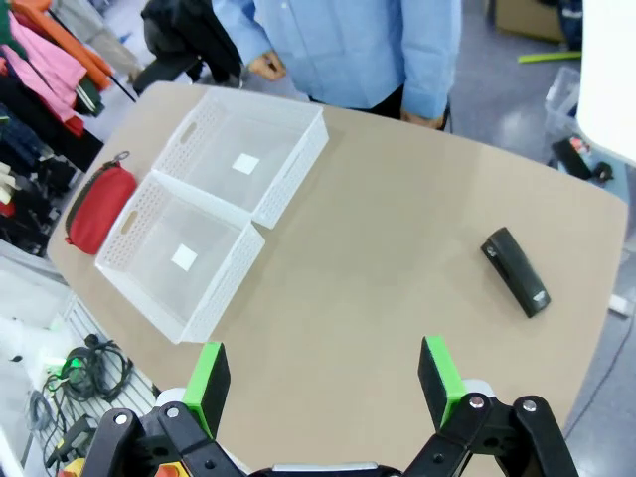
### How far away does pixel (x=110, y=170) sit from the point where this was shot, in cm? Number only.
71.4

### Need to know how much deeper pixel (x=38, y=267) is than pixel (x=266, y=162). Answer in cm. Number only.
116.3

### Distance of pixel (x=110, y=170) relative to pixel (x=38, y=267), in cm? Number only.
173.5

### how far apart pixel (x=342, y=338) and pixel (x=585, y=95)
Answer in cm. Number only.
60.2

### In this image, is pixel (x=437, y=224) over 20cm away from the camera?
Yes

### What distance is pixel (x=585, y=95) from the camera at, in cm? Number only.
48.5

